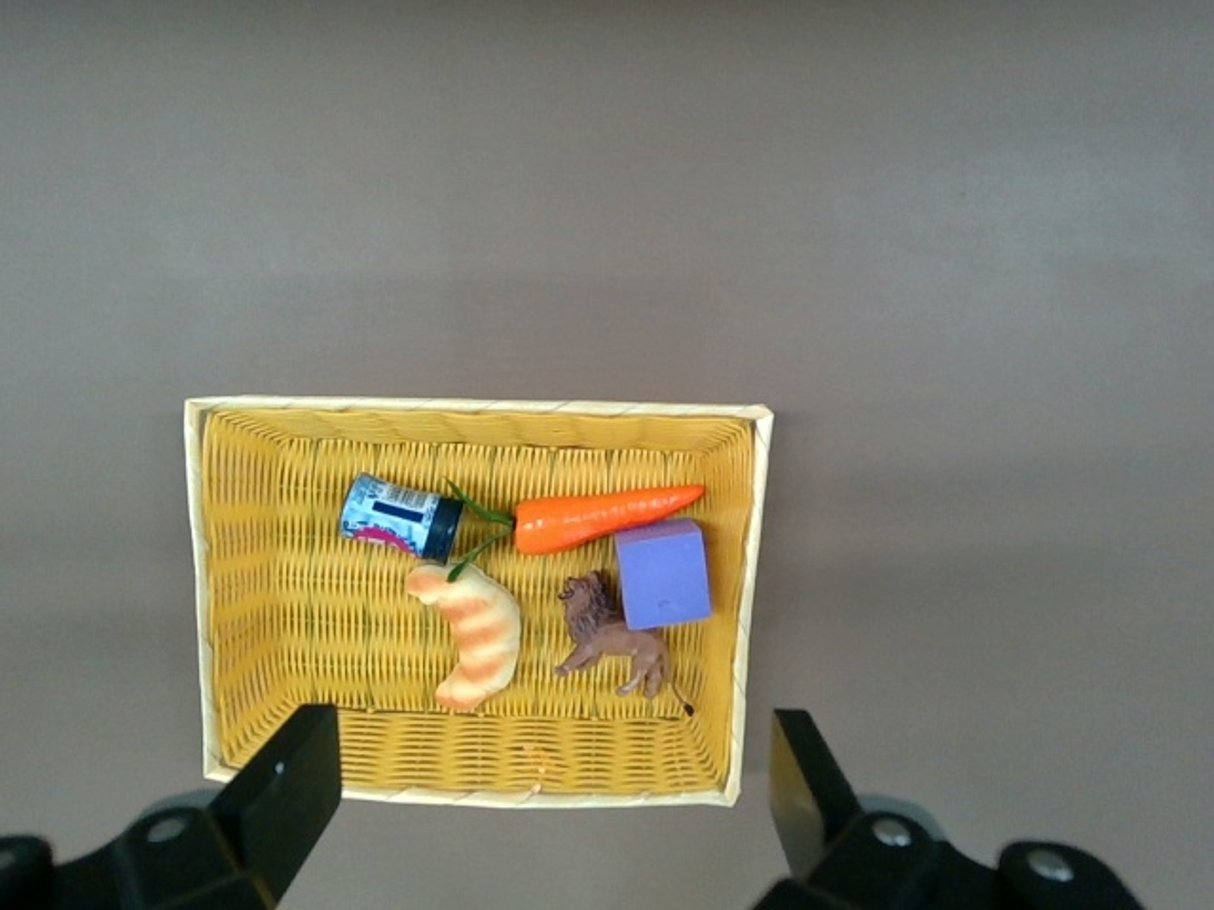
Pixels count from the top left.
If you stretched a string from the carrot at [598, 516] straight to the small can at [397, 516], how long would it be? (in inches) Use a full sentence.
Answer:
A string stretched from the carrot at [598, 516] to the small can at [397, 516] would measure 5.5 inches.
I'd like to know the distance between the yellow basket at [477, 408] and the striped croissant toy at [477, 636]. (in inches) Use a full sentence.
Answer:
The actual distance between the yellow basket at [477, 408] and the striped croissant toy at [477, 636] is close to 6.7 inches.
Is the purple cube at [662, 573] small enough across to fit a 1 inch opening? True or false?
Answer:
false
